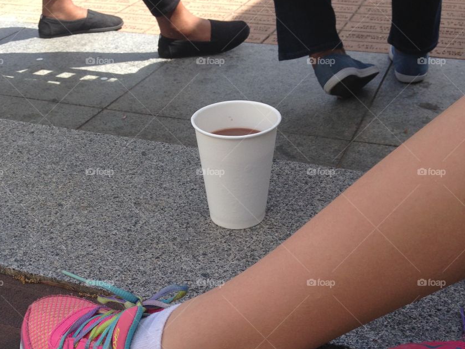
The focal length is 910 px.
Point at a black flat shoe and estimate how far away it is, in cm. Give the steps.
Pixel: (206, 48)
Opposite edges: (158, 52), (248, 30)
Apparent size = sqrt((248 - 158)^2 + (52 - 30)^2) = 93 px
Actual size ≈ 23.3 cm
Distance = focal length * actual size / apparent size = 910 * 23.3 / 93 = 228.0 cm
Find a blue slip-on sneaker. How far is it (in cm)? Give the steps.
Pixel: (343, 75)
Opposite edges: (313, 71), (377, 75)
Apparent size = sqrt((377 - 313)^2 + (75 - 71)^2) = 64 px
Actual size ≈ 13.5 cm
Distance = focal length * actual size / apparent size = 910 * 13.5 / 64 = 192.0 cm
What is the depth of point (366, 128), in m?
1.874
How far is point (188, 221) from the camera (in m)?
1.606
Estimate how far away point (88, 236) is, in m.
1.577
